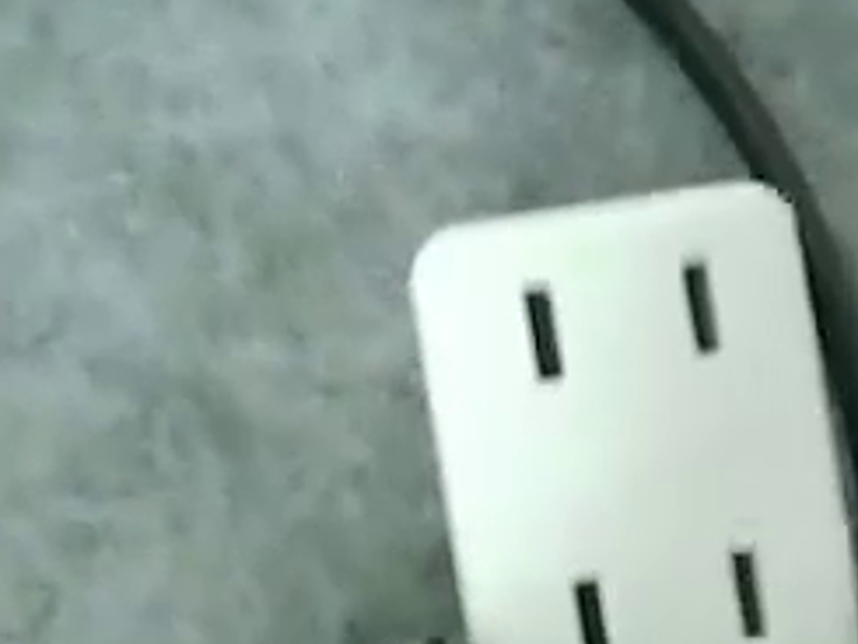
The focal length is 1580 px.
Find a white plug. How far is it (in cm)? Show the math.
Position in the image: (618, 351)
Edges: (461, 592), (849, 530)
Apparent span = √((849 - 461)² + (592 - 530)²) = 393 px
Actual span ≈ 2.9 cm
Depth = focal length · actual span / apparent span = 1580 · 2.9 / 393 = 11.7 cm
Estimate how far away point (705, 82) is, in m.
0.148
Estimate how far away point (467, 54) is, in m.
0.149
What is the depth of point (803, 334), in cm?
11.9
